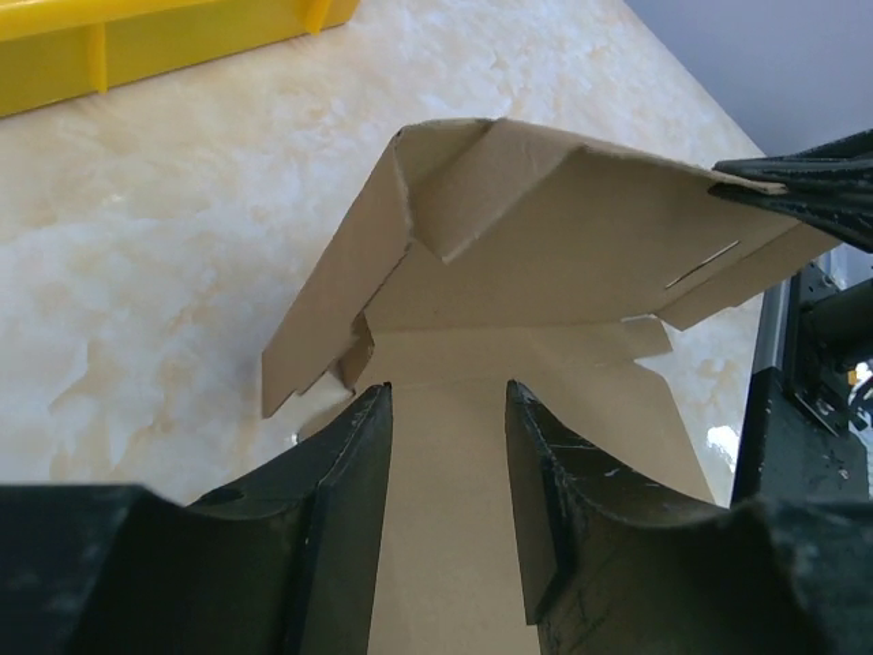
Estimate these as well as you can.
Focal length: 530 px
For the longest reach from an image edge to the yellow tray seen at 64,48, should the arm enter from the left or right edge? -> Right
Once the photo is flipped top to bottom, which side of the frame holds the yellow tray seen at 64,48, right or left? -> Left
